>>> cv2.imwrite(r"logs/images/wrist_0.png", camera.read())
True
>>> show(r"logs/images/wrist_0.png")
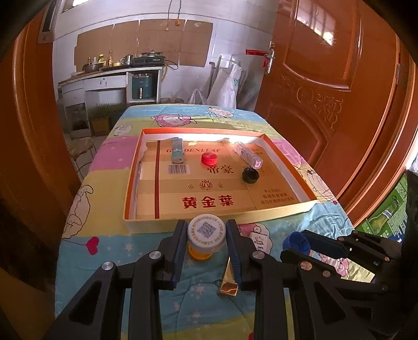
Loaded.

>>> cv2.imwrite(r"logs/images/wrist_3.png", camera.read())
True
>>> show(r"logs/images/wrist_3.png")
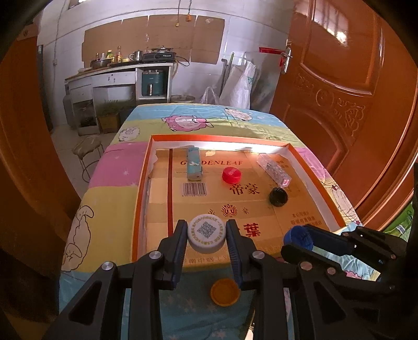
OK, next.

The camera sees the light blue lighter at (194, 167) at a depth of 24.4 cm.
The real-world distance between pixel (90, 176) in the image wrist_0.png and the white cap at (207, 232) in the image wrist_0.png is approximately 24.2 cm.
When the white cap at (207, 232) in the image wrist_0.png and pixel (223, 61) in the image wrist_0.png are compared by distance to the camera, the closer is the white cap at (207, 232) in the image wrist_0.png.
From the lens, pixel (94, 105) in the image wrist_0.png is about 135.2 cm away.
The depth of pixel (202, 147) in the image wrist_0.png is 34.3 cm.
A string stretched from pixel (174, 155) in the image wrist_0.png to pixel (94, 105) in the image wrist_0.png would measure 185.4 cm.
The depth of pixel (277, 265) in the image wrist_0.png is 6.8 cm.
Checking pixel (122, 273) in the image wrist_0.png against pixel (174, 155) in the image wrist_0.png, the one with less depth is pixel (122, 273) in the image wrist_0.png.
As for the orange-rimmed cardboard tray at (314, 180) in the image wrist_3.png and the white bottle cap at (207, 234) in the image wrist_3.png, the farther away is the orange-rimmed cardboard tray.
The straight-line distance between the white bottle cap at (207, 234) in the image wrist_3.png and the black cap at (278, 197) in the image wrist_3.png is 15.8 cm.
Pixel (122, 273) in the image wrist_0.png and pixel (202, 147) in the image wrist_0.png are 30.7 cm apart.
